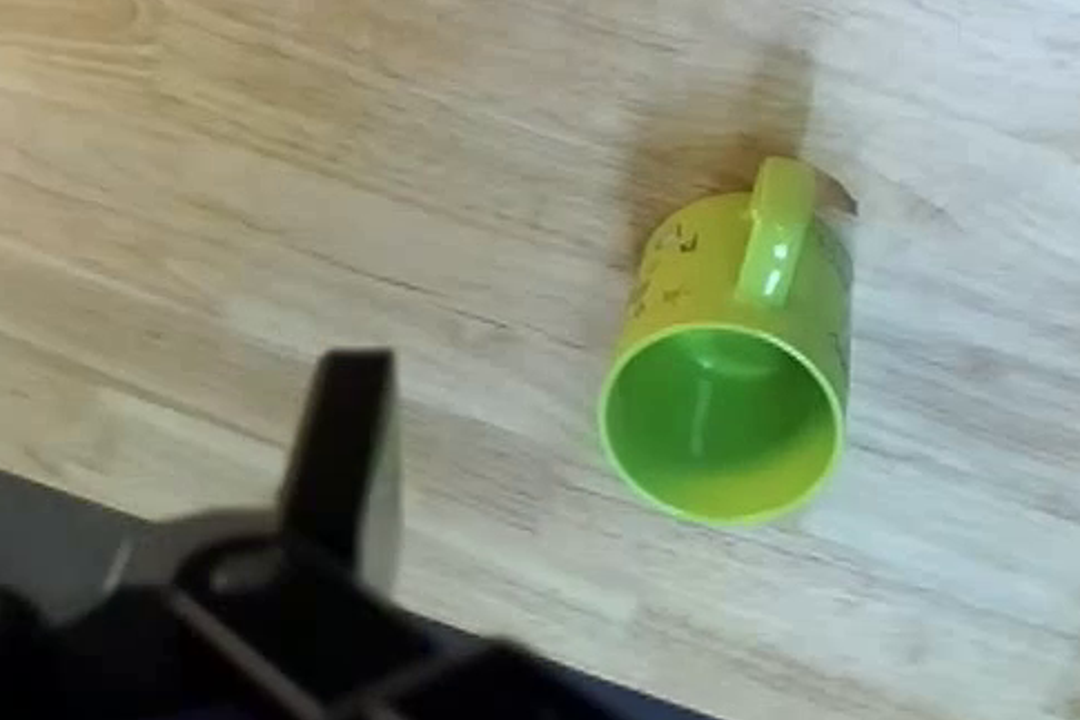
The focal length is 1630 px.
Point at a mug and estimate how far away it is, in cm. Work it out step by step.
Location: (722, 395)
Opposite edges: (718, 523), (730, 195)
Size in pixels = √((730 − 718)² + (523 − 195)²) = 328 px
Physical size ≈ 12.0 cm
Distance = focal length × physical size ÷ size in pixels = 1630 × 12.0 ÷ 328 = 59.6 cm
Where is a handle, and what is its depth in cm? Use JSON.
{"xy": [782, 201], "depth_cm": 55.5}
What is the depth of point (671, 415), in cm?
61.5
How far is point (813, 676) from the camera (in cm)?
73.5
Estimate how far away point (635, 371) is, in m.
0.60
